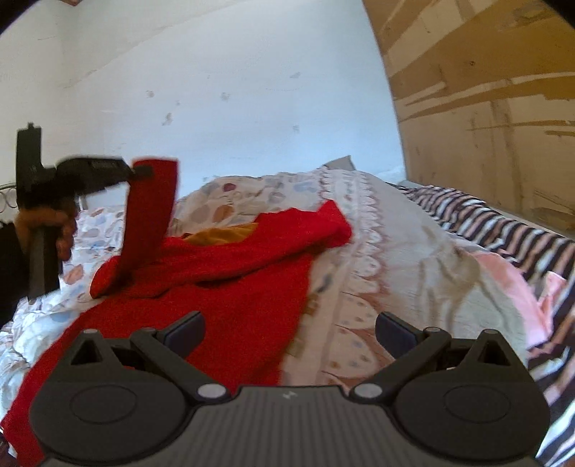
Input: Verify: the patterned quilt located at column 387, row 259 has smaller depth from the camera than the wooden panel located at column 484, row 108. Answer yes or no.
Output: Yes.
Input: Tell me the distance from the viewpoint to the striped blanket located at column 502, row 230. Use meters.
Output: 0.353 m.
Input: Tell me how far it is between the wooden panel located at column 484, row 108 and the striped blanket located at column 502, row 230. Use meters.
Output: 0.531 m.
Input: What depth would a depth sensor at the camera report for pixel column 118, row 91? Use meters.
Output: 1.367 m.
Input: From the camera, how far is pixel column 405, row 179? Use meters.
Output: 1.495 m.
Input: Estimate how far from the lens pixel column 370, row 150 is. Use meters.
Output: 1.459 m.
